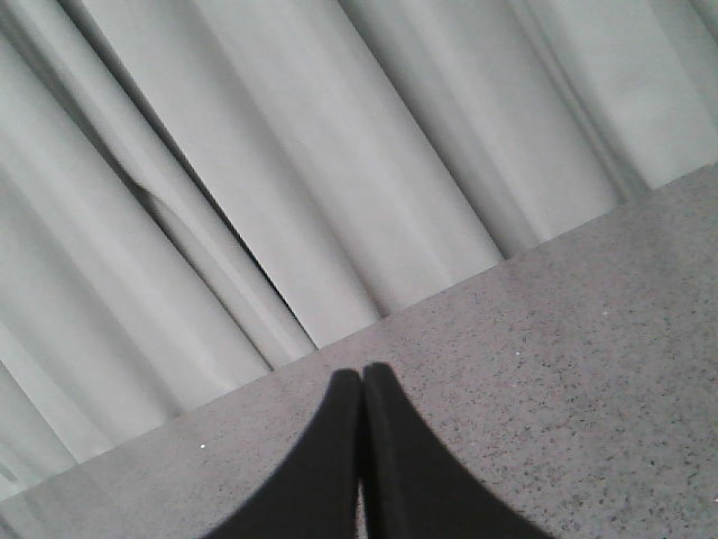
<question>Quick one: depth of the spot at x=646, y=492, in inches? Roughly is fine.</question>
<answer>Somewhere near 11 in.</answer>
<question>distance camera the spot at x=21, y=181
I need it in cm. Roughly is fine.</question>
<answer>Roughly 73 cm from the viewpoint.</answer>
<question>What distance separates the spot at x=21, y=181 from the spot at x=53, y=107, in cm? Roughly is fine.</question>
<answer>Best guess: 12 cm.</answer>
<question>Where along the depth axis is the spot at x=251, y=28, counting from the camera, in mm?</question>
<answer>Close to 617 mm.</answer>
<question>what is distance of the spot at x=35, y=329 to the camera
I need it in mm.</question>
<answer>Close to 756 mm.</answer>
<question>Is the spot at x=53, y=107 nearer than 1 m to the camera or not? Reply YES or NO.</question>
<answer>YES</answer>
